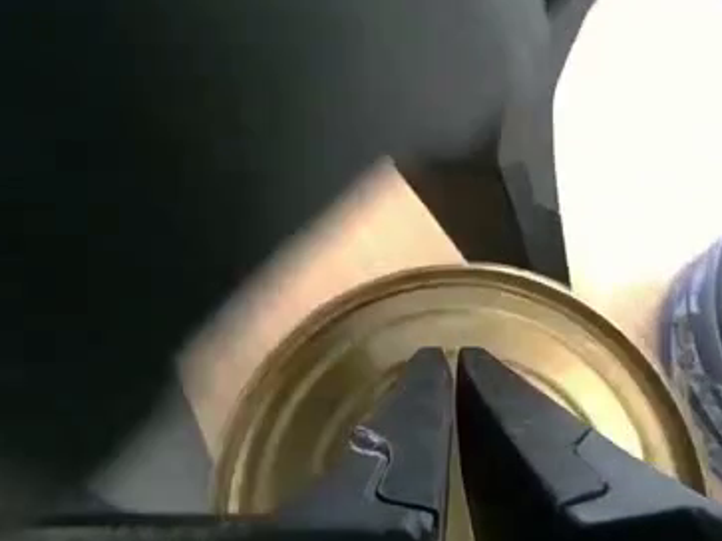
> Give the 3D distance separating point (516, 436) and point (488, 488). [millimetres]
13
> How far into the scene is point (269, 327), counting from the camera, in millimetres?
173
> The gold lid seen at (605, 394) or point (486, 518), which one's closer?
point (486, 518)
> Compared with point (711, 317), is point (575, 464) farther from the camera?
No.
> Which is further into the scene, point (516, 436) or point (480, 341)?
point (480, 341)
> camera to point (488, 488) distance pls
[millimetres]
82
